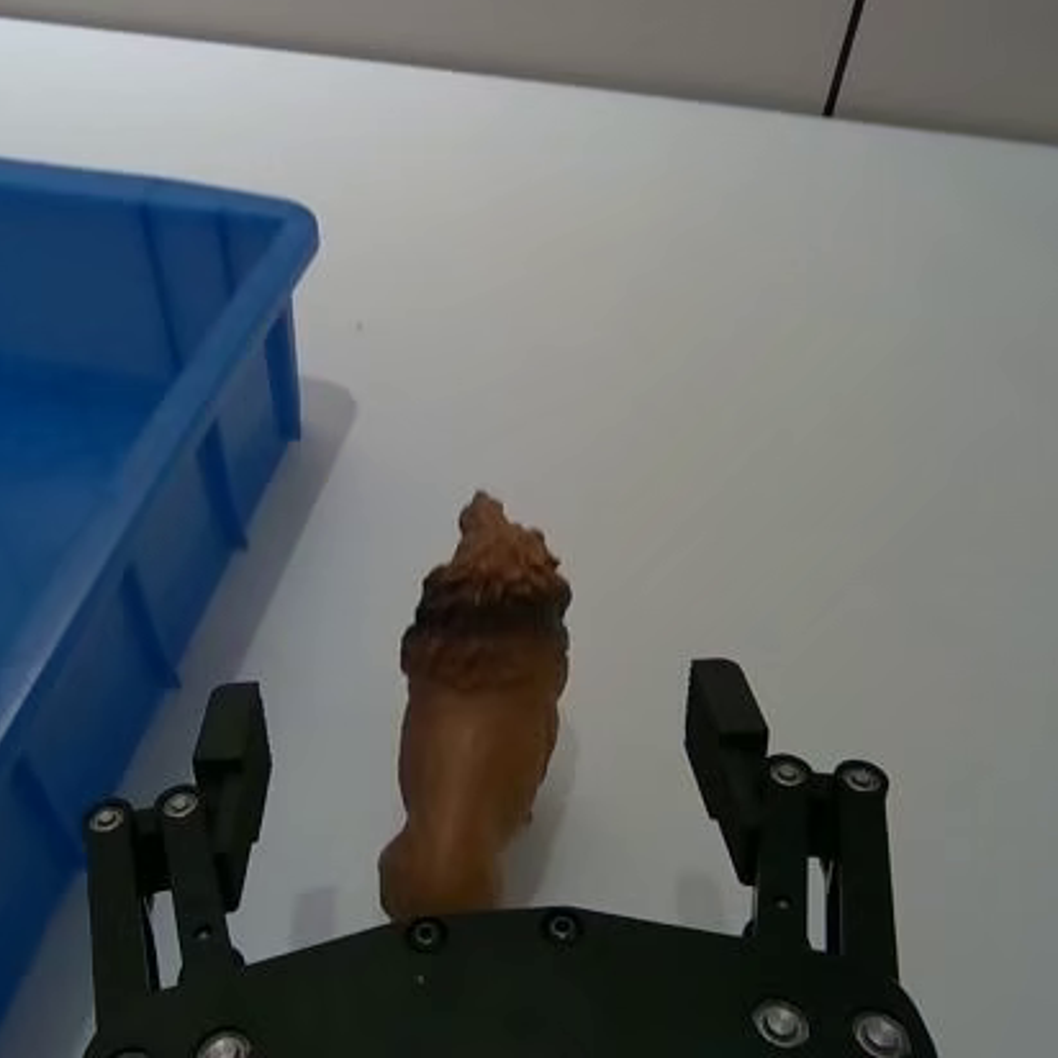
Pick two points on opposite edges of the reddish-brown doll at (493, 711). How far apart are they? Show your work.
Physical span ~ 3.0 cm
Opposite edges: (405, 702), (559, 718)
Span in the image = sqrt((559 - 405)**2 + (718 - 702)**2) = 155 px
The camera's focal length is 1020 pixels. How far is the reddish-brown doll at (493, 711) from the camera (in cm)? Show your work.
Distance from the camera = focal length * physical span / span in the image = 1020 * 3.0 / 155 = 19.7 cm
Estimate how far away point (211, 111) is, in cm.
47.2
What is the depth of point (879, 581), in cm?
28.9
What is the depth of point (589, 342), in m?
0.363
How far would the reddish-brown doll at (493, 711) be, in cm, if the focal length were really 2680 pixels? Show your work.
Distance from the camera = focal length * physical span / span in the image = 2680 * 3.0 / 155 = 51.9 cm
